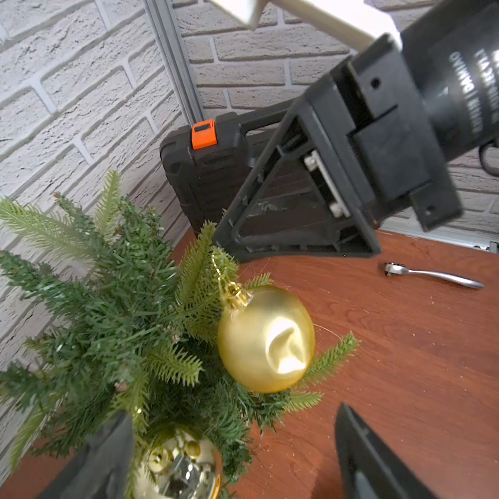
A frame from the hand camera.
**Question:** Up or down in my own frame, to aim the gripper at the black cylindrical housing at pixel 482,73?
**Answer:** Up

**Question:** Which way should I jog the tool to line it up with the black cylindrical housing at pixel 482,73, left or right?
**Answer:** Right

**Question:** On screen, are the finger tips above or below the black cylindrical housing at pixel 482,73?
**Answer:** Below

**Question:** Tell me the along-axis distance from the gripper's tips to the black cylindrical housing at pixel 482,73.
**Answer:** 5.7 cm

